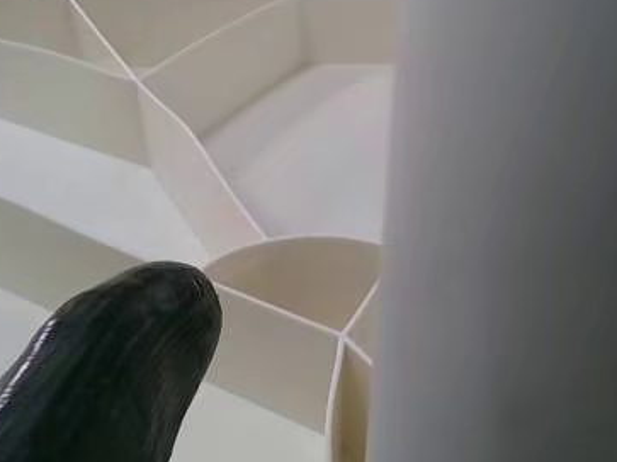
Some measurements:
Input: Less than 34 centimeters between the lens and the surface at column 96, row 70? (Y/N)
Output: Y
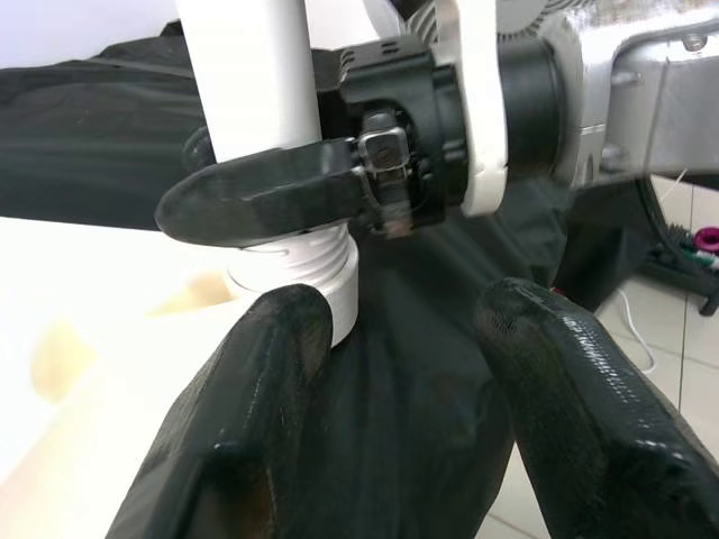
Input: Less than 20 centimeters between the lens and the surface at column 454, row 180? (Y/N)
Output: Y
